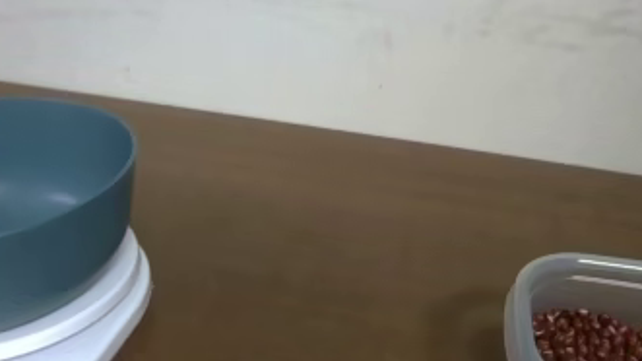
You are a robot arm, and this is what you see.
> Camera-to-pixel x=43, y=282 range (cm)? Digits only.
29.5
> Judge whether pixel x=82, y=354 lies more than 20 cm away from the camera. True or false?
true
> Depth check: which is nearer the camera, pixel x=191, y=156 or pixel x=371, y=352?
pixel x=371, y=352
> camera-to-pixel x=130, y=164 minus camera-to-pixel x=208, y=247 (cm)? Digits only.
-12.5
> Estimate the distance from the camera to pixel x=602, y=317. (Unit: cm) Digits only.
31.7
